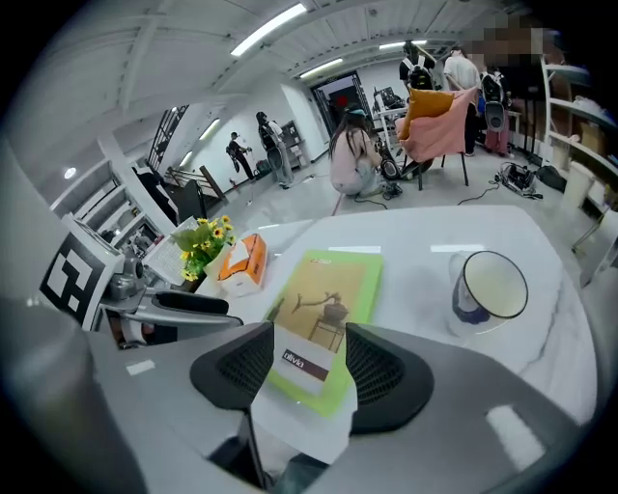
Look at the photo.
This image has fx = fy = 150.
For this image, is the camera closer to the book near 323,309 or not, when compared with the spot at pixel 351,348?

Nope

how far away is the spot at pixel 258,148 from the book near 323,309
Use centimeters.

511.0

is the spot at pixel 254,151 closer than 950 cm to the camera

Yep

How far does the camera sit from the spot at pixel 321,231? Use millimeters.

407

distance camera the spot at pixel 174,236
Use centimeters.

29.4

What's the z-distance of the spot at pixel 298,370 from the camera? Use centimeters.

15.6

